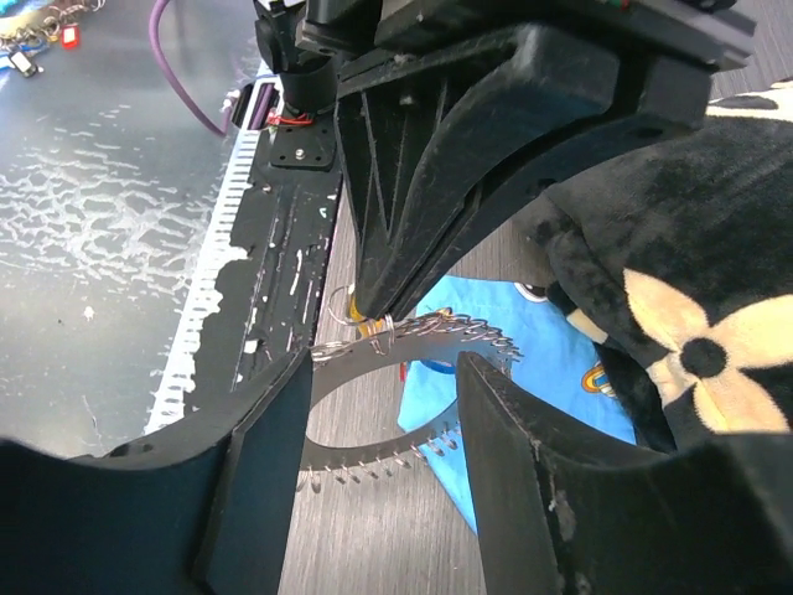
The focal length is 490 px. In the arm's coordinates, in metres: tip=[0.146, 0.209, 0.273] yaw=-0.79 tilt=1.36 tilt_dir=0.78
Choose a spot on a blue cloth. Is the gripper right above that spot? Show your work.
Blue cloth: pixel (558, 366)
Where the gripper would land: (394, 482)
Error right in the picture ~ 0.140 m
Error up in the picture ~ 0.092 m
Picture right, in the arm's axes = (cos(yaw), sin(yaw)) = (cos(-0.79), sin(-0.79)) = (0.704, -0.710)
Picture up, in the arm's axes = (-sin(yaw), cos(yaw)) = (0.710, 0.704)
Move = error right * picture right + error up * picture up = 0.140 * (0.704, -0.710) + 0.092 * (0.710, 0.704) = (0.164, -0.035) m
Goal = tip + move = (0.146, 0.209) + (0.164, -0.035) = (0.310, 0.174) m
Distance to move = sqrt(0.164**2 + (-0.035)**2) = 0.168 m
Lined up (within 0.02 m)? 0.168 >= 0.02, so no
